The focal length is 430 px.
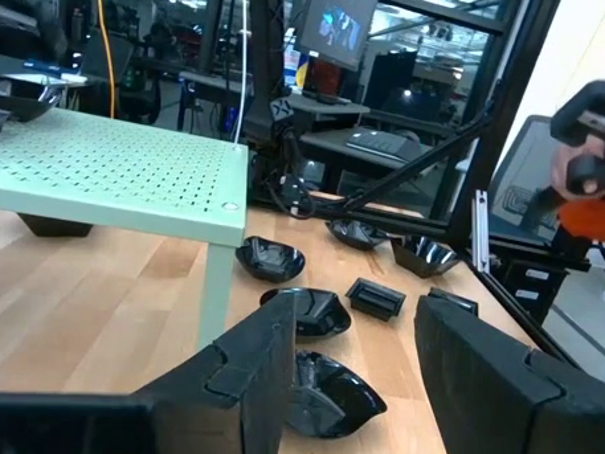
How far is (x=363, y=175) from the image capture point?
3.390 feet

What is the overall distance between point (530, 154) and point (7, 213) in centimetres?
102.7

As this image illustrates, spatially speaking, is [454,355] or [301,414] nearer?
[454,355]

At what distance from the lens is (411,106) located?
2.35 m

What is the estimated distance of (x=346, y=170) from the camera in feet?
3.40

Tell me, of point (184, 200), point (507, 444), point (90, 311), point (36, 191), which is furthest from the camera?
point (90, 311)

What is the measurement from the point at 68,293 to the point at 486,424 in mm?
404

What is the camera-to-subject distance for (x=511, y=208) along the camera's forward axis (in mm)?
1020

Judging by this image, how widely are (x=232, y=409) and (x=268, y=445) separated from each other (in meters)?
0.03

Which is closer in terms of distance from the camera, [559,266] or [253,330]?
[253,330]

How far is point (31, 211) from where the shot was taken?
21.7 centimetres

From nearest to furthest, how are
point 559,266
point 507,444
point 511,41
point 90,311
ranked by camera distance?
point 507,444 < point 90,311 < point 511,41 < point 559,266

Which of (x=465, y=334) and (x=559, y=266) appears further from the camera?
(x=559, y=266)

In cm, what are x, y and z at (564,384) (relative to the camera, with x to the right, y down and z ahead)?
(3.7, 2.2, 6.0)

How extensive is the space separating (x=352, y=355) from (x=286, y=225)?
0.33 meters

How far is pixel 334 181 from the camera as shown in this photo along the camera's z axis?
104.9 cm

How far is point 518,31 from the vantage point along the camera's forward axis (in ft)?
2.12

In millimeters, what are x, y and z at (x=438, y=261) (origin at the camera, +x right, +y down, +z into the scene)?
(202, 51, 631)

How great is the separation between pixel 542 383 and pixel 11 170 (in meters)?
0.27

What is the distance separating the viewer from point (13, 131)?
31.5cm

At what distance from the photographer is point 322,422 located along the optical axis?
0.28 m

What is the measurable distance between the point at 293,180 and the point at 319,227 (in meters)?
0.09

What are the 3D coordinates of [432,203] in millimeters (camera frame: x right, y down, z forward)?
(253, -46, 835)
